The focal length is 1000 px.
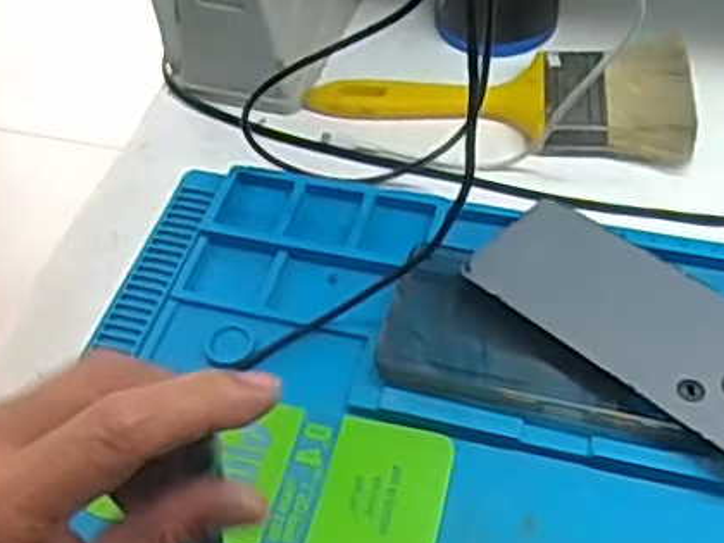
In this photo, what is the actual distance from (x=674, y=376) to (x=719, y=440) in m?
0.034

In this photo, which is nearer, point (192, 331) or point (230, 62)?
point (192, 331)

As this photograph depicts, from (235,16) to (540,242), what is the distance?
21.9 centimetres

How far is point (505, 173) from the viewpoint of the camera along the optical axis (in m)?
0.552

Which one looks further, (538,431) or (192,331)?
(192,331)

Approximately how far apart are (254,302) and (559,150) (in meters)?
0.190

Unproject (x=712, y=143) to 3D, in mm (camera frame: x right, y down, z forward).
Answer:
(195, -71, 552)

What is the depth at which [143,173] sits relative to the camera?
0.576 m

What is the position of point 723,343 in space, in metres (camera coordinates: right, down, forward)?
(0.161, 0.032, 0.448)

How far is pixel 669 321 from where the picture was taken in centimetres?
45.8

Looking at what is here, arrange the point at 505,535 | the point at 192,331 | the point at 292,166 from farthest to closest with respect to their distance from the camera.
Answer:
the point at 292,166 > the point at 192,331 > the point at 505,535

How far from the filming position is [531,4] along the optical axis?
62.0 cm

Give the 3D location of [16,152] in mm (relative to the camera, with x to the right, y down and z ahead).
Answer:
(-577, -199, 1658)

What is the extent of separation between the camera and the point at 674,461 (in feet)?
1.413

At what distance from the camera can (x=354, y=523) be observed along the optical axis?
1.418ft

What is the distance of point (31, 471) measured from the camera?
0.926 ft

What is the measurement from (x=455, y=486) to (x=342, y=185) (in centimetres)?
18.5

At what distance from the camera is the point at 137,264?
1.736 ft

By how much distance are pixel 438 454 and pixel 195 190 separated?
21.1 cm

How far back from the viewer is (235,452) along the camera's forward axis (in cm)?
44.9

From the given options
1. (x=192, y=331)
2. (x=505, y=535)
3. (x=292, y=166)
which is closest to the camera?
(x=505, y=535)

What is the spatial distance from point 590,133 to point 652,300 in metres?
0.126

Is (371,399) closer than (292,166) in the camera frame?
Yes
